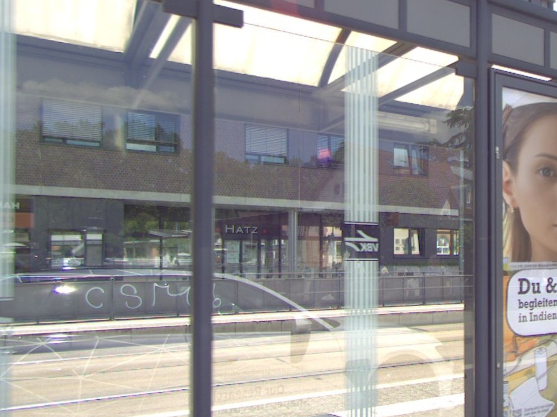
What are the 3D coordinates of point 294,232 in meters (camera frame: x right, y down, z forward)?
(0.78, 1.05, 25.23)

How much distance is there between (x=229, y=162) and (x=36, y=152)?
23.2 feet

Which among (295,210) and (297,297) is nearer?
(297,297)

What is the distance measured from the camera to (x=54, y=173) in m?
21.4

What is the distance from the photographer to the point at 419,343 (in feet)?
31.4

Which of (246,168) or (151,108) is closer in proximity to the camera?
(151,108)

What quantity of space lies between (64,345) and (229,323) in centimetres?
300

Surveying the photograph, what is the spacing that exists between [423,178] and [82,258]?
16218 mm

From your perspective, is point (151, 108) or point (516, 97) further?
point (151, 108)

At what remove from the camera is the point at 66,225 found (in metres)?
21.8

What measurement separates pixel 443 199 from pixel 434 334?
60.3 ft

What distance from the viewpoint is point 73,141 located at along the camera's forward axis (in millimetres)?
22158

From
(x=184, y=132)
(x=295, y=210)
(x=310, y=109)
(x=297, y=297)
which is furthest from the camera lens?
(x=295, y=210)

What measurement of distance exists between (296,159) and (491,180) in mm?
22585

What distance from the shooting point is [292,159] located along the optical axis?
25064 millimetres

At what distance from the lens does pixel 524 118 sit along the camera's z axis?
2.74 meters

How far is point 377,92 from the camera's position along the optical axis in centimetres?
242

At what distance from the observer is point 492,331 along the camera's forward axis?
8.46 feet

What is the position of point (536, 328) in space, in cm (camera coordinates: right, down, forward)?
(137, 61, 273)

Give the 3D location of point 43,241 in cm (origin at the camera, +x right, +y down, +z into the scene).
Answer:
(-853, 121, 2139)

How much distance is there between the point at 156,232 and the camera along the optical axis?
24687 millimetres

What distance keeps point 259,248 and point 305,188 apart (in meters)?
3.77

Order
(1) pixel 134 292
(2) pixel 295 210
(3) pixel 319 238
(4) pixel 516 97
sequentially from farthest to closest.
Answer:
(3) pixel 319 238 > (2) pixel 295 210 > (1) pixel 134 292 > (4) pixel 516 97
